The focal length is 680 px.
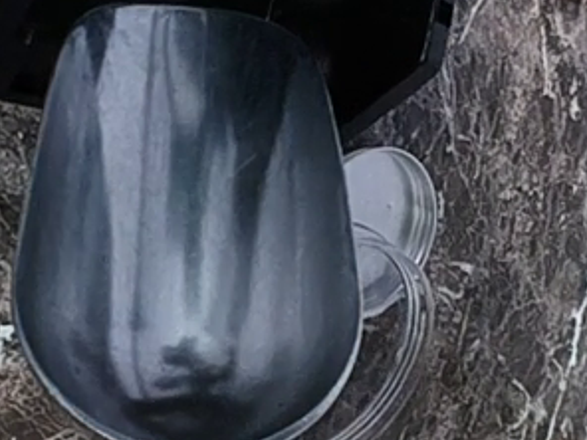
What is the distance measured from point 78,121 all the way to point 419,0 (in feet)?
0.363

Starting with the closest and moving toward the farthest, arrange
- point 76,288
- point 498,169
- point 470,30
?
1. point 76,288
2. point 470,30
3. point 498,169

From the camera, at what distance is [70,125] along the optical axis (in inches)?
4.88

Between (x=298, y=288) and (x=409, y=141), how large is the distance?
0.736 ft

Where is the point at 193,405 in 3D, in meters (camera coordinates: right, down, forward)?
(-0.015, 0.030, 0.106)

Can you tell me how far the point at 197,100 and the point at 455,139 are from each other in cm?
24.0

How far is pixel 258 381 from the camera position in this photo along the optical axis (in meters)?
0.111

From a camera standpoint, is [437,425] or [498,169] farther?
[437,425]

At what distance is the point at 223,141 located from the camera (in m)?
0.136

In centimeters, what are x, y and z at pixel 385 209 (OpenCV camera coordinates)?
(4.6, -0.5, 33.7)

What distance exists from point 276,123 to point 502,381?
378mm

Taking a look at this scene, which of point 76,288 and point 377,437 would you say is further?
point 377,437

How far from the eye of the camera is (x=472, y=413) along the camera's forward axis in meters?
0.449

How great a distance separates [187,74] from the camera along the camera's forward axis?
0.459ft

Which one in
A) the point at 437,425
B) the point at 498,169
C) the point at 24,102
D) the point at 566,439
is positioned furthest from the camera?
the point at 566,439

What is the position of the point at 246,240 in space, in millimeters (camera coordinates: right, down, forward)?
(-9, 4, 126)

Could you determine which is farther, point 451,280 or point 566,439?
point 566,439

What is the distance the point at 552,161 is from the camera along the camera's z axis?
413 mm

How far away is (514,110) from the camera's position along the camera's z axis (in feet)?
1.232

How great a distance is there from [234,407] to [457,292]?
305mm

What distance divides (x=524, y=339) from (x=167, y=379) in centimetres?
39.9

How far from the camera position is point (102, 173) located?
0.404 ft

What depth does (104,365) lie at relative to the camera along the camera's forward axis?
0.105 metres
